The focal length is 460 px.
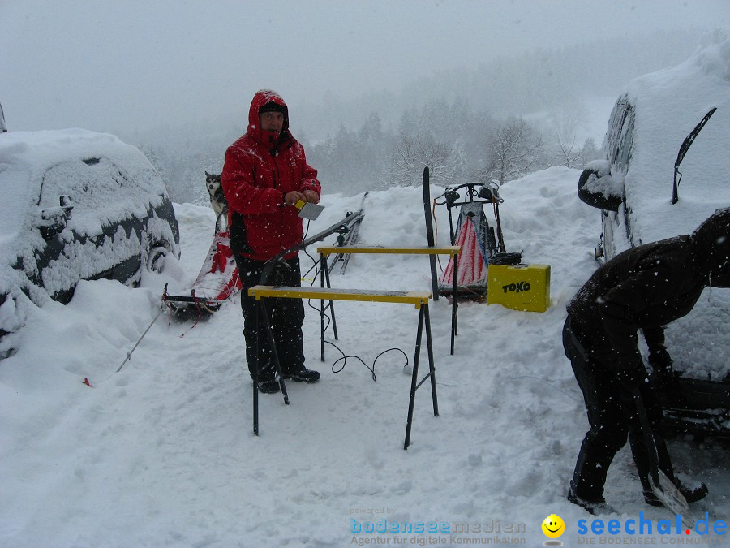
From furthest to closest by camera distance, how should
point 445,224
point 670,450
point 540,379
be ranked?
point 445,224
point 540,379
point 670,450

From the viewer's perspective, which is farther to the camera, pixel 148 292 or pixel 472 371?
pixel 148 292

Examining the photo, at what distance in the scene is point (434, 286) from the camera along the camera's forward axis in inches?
187

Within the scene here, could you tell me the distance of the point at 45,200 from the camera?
3.98 metres

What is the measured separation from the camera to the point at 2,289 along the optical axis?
3336 millimetres

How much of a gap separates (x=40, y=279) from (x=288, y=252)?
220 cm

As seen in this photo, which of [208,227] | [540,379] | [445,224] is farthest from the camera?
[208,227]

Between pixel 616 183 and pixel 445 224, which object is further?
pixel 445 224

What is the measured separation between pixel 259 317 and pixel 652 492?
2.67 meters

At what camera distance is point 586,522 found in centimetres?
217

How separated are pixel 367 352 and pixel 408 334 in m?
0.56

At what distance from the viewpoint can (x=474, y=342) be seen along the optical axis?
167 inches

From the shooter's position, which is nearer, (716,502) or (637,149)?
(716,502)

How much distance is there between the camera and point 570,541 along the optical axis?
6.76 ft

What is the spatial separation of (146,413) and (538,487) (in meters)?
2.69

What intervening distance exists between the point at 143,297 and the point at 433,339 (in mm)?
3161

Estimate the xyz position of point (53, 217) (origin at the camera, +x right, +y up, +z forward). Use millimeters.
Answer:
(-2628, 473, 3859)

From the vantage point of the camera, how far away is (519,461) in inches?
104

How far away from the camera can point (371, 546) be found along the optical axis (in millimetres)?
2178

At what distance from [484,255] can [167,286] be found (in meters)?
3.76

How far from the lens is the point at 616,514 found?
7.34 ft

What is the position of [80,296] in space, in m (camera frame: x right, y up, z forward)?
(-2.58, -0.21, 4.14)

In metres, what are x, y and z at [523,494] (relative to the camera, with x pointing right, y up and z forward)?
(0.85, -1.17, 2.44)
